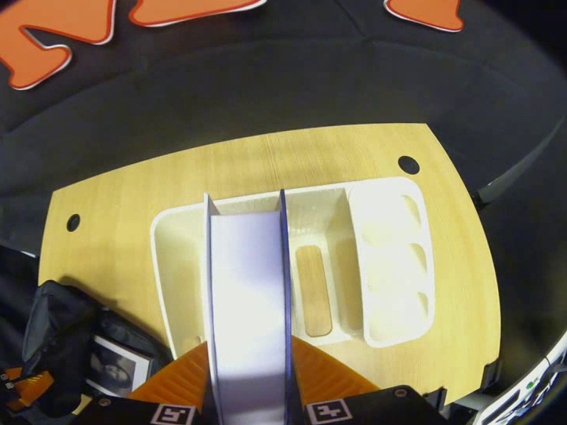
Who's closer to the camera, point (x=60, y=85) or point (x=143, y=117)?

point (x=60, y=85)

What's the depth to point (x=56, y=168)? [centimeters] Round it. Number only.

43

Give me the range from the camera to point (x=360, y=399). [centimeters] Round it. Number only.

7

how far between point (x=360, y=399) and point (x=314, y=267)
[centimeters] Round it. Number only.

37

